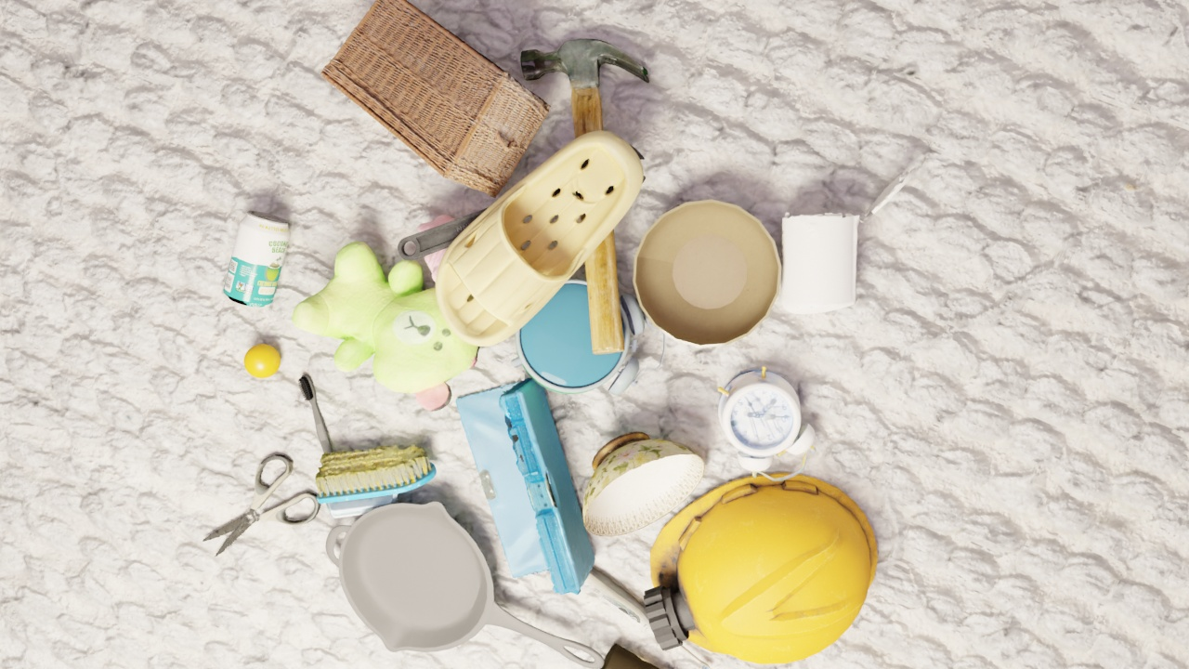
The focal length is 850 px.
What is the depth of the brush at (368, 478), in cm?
99.1
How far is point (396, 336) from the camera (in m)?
0.89
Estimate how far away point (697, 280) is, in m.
0.87
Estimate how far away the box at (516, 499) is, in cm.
95.0
